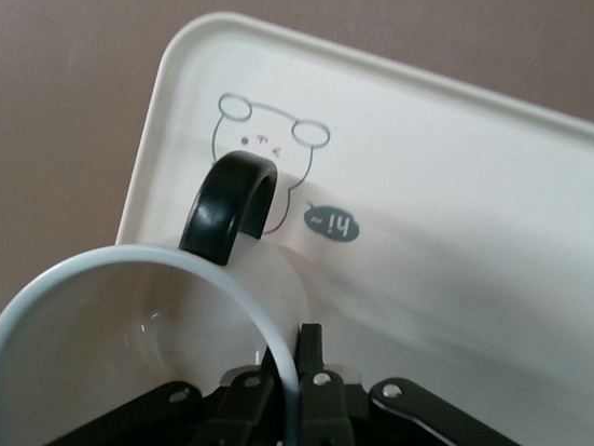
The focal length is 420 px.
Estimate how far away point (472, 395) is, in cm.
20.0
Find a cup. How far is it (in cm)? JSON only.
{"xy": [121, 321], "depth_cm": 18.6}
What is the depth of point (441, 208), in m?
0.194
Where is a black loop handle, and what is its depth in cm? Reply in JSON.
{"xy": [233, 200], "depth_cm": 13.7}
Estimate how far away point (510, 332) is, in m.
0.193
